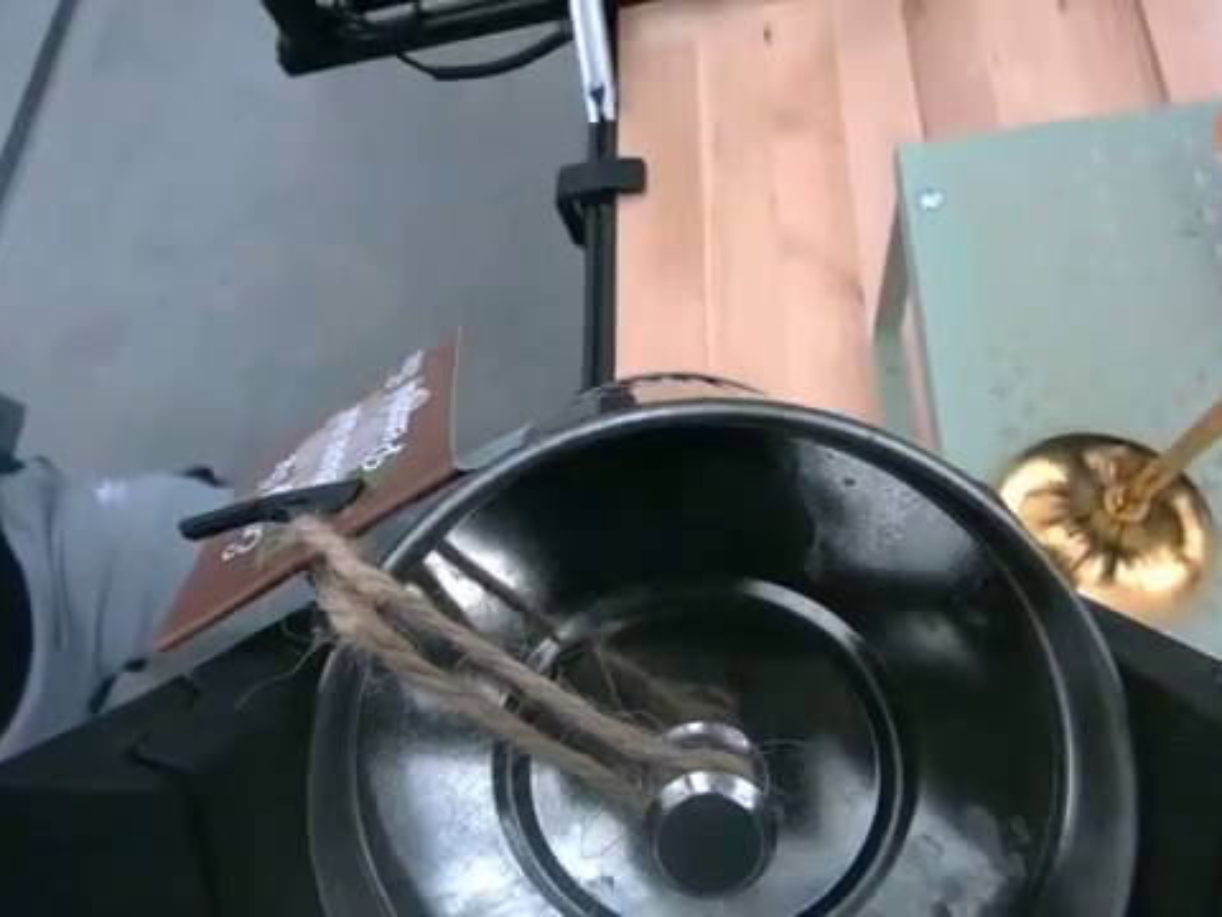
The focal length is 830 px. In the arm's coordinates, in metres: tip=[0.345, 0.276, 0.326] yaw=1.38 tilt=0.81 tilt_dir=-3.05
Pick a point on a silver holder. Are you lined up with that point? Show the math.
Silver holder: pixel (716, 689)
Spot straight below the gripper: (674, 605)
Gap right in the picture ≈ 0.009 m
Gap up in the picture ≈ -0.015 m
Picture right, in the arm's axes = (cos(yaw), sin(yaw)) = (cos(1.38), sin(1.38)) = (0.190, 0.982)
Picture up, in the arm's axes = (-sin(yaw), cos(yaw)) = (-0.982, 0.190)
Move = gap right * picture right + gap up * picture up = 0.009 * (0.190, 0.982) + (-0.015) * (-0.982, 0.190) = (0.016, 0.006) m
New position = tip + move = (0.345, 0.276) + (0.016, 0.006) = (0.361, 0.282) m
Distance to move = sqrt(0.016^2 + 0.006^2) = 0.017 m
Lined up (within 0.02 m)? 0.017 < 0.02, so yes
